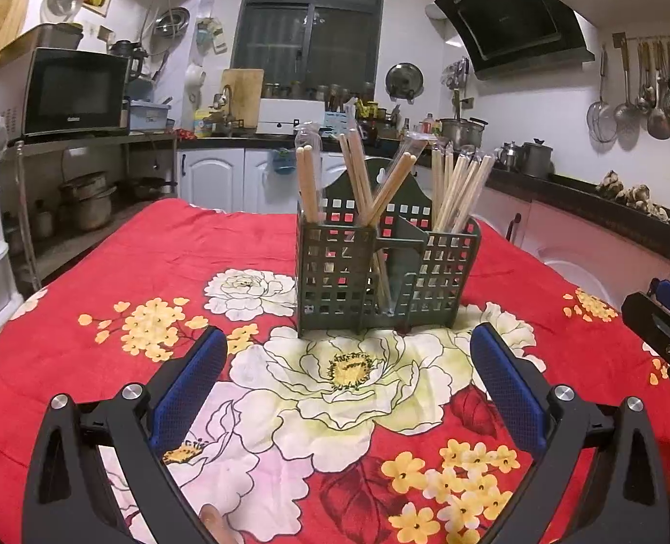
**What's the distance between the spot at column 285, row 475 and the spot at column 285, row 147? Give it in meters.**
1.649 m

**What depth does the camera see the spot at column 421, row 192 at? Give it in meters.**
0.316 m

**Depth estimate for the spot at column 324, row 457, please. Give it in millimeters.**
158 mm

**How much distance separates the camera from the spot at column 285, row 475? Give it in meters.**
0.142 m

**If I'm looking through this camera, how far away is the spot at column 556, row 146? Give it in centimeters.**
94.9 cm

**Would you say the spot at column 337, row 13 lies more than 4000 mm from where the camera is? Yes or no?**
no

